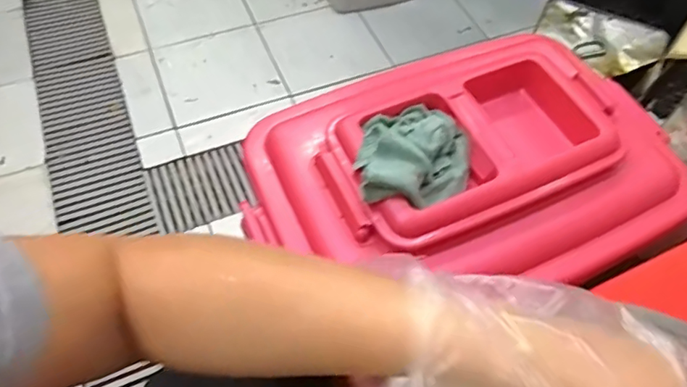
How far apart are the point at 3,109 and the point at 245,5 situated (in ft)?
2.27

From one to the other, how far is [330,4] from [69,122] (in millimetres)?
815

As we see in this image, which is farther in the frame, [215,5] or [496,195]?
[215,5]

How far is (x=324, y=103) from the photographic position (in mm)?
627

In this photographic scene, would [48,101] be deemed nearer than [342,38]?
Yes

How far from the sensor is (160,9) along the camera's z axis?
157.4cm

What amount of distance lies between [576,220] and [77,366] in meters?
0.48

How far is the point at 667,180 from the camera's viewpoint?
58.5 centimetres

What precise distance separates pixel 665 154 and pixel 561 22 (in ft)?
1.72

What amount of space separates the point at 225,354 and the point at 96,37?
1.49 m

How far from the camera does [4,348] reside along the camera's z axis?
0.655ft

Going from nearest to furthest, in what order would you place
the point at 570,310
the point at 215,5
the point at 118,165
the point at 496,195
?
the point at 570,310
the point at 496,195
the point at 118,165
the point at 215,5

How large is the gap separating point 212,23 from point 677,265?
1.33 m

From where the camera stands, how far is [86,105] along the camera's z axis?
135.1cm

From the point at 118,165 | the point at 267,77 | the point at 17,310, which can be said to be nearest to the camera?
the point at 17,310

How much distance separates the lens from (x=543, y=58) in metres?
0.62

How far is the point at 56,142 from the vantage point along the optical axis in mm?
1329

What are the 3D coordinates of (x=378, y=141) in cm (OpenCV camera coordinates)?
(3.3, -4.8, 50.4)

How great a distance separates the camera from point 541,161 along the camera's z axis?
545 mm

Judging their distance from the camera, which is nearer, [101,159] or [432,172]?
[432,172]

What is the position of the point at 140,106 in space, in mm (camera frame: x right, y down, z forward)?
(-510, -219, 1355)

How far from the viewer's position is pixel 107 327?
0.854 ft

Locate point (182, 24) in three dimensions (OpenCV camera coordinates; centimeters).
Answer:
(-45.8, -48.3, 154.0)
